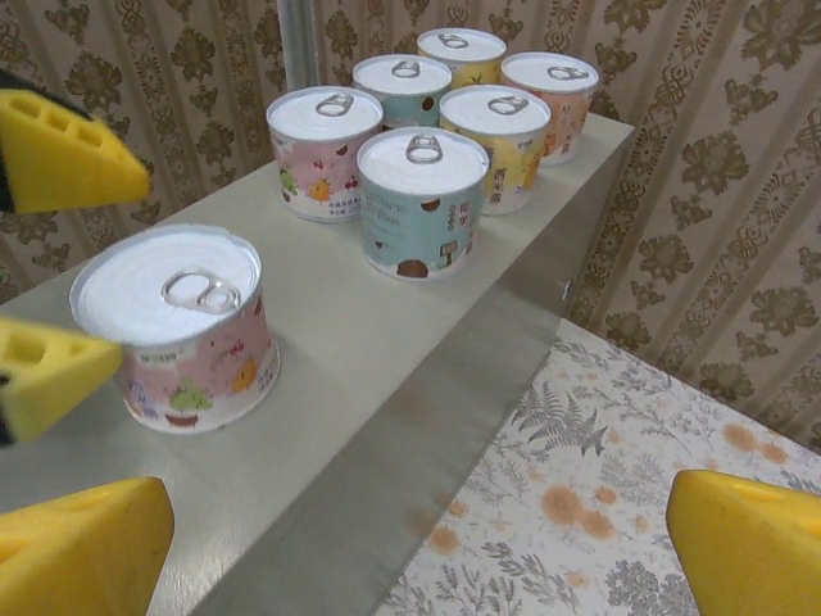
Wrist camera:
If detections are sorted by top-left-origin y in ascending order, which comes first, the pink-labelled can near (x=562, y=80) or the teal can near (x=423, y=173)?
A: the teal can
B: the pink-labelled can
B
If a sheet were pulled sideways across the picture so it covered the teal can near (x=423, y=173) before the pink-labelled can near (x=562, y=80), which side would it come from, left or right?
A: right
B: left
B
Taking image rows numbered from the top, is the row of the pink-labelled can near (x=562, y=80) minus the row of the teal can near (x=423, y=173) positive or negative?
A: positive
B: negative
B
